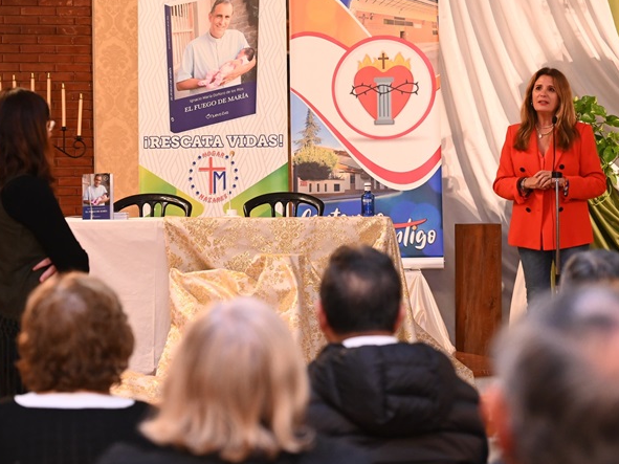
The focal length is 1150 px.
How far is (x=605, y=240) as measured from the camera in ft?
21.8

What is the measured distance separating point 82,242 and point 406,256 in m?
2.40

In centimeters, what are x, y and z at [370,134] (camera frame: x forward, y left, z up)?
(705, -37, 60)

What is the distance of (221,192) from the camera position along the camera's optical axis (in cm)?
699

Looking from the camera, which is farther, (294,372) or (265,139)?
(265,139)

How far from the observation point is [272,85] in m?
7.09

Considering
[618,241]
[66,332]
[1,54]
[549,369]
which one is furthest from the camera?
[1,54]

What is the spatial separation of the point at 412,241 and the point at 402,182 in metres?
0.36

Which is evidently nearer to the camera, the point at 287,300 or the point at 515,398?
the point at 515,398

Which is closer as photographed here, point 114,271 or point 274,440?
point 274,440

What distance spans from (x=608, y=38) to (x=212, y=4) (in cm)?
257

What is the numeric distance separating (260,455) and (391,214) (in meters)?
5.64

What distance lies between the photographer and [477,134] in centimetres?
732

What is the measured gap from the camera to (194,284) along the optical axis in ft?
16.7

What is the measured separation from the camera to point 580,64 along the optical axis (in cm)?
742

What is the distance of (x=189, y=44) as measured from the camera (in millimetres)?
7031

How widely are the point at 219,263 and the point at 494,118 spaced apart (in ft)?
9.08

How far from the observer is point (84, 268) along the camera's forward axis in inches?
127

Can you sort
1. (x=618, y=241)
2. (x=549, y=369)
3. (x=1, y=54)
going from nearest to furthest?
(x=549, y=369), (x=618, y=241), (x=1, y=54)

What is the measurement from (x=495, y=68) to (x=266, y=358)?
6193 mm

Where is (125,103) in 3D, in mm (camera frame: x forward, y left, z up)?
(7404, 1177, 823)

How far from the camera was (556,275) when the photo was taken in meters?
5.59

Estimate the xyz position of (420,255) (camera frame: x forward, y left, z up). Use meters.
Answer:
(6.95, -0.67, -0.14)
